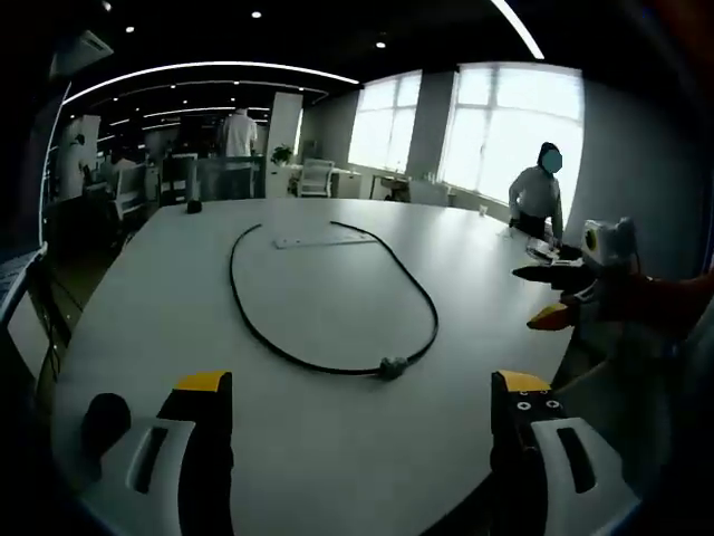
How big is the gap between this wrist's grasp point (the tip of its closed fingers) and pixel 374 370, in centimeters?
15.5

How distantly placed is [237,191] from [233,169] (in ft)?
0.405

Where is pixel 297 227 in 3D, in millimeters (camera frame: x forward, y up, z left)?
(699, 131, 195)

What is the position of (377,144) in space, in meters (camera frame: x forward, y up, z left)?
(4.186, 2.467, -0.332)

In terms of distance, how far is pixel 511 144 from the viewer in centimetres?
196.6

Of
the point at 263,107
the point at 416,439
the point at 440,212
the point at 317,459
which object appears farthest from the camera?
the point at 263,107

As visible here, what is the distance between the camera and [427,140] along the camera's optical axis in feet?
10.066

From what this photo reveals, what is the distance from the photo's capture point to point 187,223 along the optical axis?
609 mm

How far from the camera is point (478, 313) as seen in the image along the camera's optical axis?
41.6 cm

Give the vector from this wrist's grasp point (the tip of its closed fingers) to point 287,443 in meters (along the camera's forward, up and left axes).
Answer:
(0.049, -0.100, 0.070)

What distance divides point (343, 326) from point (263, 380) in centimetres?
14.2

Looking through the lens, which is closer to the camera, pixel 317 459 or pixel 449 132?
pixel 317 459

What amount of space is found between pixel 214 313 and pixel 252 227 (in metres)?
0.404

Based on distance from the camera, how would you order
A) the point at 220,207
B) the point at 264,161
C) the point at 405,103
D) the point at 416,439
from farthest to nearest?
the point at 405,103 → the point at 264,161 → the point at 220,207 → the point at 416,439

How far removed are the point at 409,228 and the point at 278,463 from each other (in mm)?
869

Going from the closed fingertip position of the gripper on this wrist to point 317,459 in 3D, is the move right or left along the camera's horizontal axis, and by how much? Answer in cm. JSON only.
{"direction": "left", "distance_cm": 4.2}

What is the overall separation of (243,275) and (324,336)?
0.707 ft

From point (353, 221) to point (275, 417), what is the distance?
0.738 metres

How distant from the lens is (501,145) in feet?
6.832

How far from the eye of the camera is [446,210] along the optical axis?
1.574m

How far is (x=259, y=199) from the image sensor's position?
1007 mm

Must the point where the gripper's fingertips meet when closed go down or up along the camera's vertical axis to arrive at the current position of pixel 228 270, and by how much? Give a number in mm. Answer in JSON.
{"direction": "up", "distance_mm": 57}

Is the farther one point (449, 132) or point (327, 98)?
point (327, 98)

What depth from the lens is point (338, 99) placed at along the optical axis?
512.5 cm

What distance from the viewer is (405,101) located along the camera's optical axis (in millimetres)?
3384

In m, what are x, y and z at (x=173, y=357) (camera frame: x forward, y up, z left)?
(0.208, -0.109, 0.231)

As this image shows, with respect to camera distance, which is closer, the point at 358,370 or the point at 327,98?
the point at 358,370
